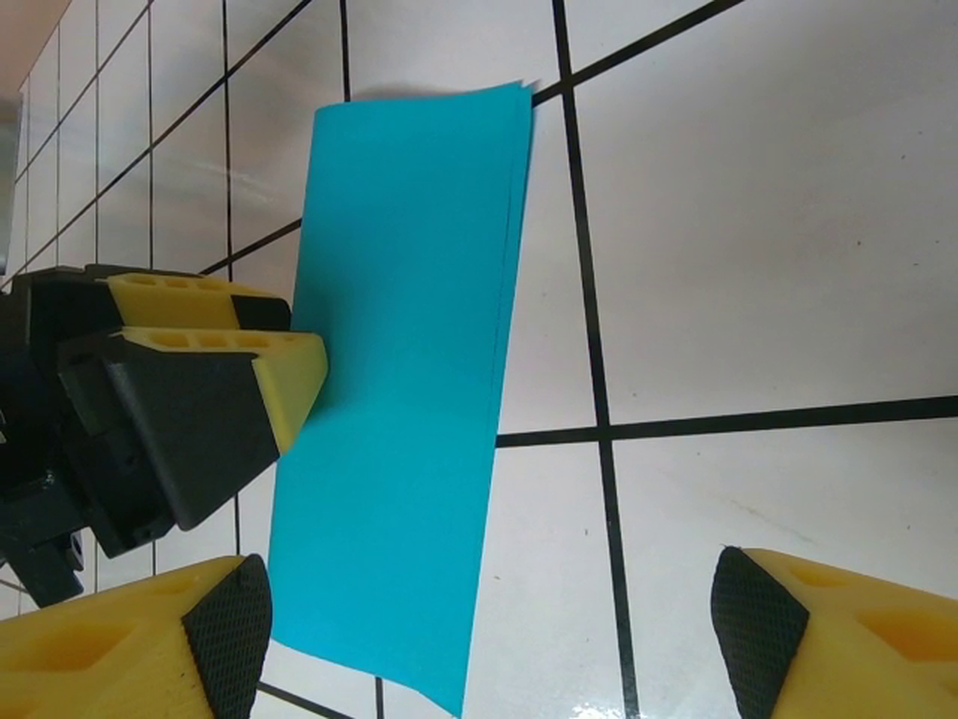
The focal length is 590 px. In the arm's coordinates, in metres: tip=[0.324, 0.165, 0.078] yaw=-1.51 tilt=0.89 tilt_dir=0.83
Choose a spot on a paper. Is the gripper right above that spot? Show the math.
Paper: pixel (404, 390)
Spot straight below the gripper: (672, 530)
Gap right in the image ≈ -0.093 m
Gap up in the image ≈ 0.041 m
Image right, in the arm's axes = (cos(yaw), sin(yaw)) = (cos(-1.51), sin(-1.51)) = (0.061, -0.998)
Image up, in the arm's axes = (-sin(yaw), cos(yaw)) = (0.998, 0.061)
Move = gap right · image right + gap up · image up = -0.093 · (0.061, -0.998) + 0.041 · (0.998, 0.061) = (0.035, 0.095) m
Target = tip + move = (0.324, 0.165) + (0.035, 0.095) = (0.359, 0.260) m
Distance to move = √(0.035² + 0.095²) = 0.101 m
Lined up (within 0.02 m)? 0.101 ≥ 0.02, so no
